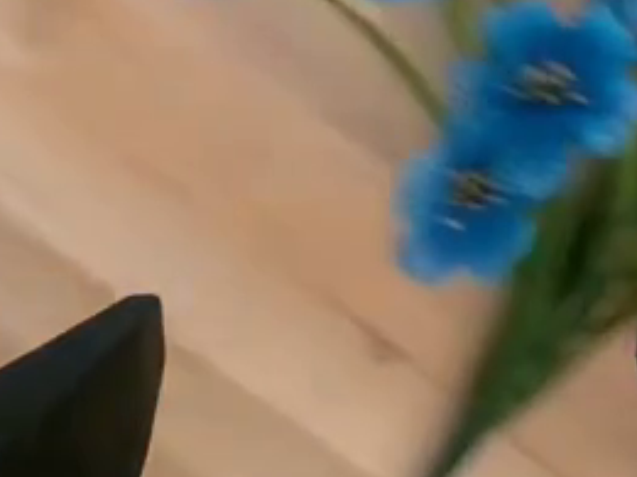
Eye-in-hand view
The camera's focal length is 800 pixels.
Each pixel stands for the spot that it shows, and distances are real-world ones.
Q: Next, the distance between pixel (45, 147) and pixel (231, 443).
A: About 122 mm apart.
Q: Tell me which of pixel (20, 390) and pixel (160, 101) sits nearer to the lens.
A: It looks like pixel (20, 390) is nearer.
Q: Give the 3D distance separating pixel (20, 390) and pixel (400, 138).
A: It's about 171 mm.
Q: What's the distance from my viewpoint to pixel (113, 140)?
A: Close to 261 mm.
